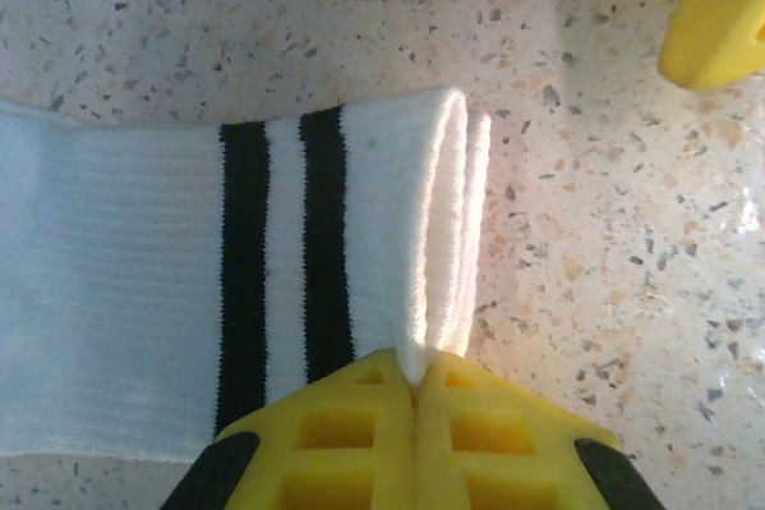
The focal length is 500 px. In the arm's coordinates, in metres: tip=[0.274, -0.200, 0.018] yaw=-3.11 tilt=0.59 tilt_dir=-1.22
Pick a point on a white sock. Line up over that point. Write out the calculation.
White sock: at (128, 279)
Spot straight below the gripper: (421, 378)
Error right in the picture ≈ -0.066 m
Error up in the picture ≈ 0.018 m
Picture right, in the arm's axes = (cos(yaw), sin(yaw)) = (cos(-3.11), sin(-3.11)) = (-1.000, -0.032)
Picture up, in the arm's axes = (-sin(yaw), cos(yaw)) = (0.032, -1.000)
Move = error right × picture right + error up × picture up = -0.066 × (-1.000, -0.032) + 0.018 × (0.032, -1.000) = (0.067, -0.016) m
Goal = tip + move = (0.274, -0.200) + (0.067, -0.016) = (0.341, -0.216) m
Length of the move = √(0.067² + (-0.016)²) = 0.069 m
Lined up already (within 0.02 m)? 0.069 ≥ 0.02, so no
